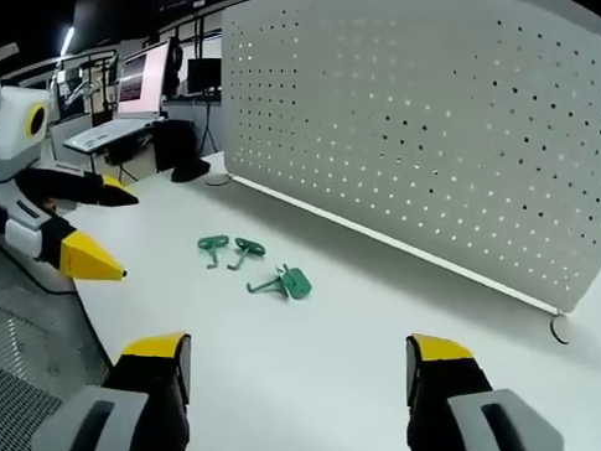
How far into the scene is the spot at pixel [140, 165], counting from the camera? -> 2.716m or so.
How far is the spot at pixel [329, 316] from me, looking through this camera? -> The depth is 0.269m.
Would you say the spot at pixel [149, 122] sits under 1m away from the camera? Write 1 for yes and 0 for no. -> 1
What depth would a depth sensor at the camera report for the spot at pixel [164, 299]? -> Looks like 0.268m.
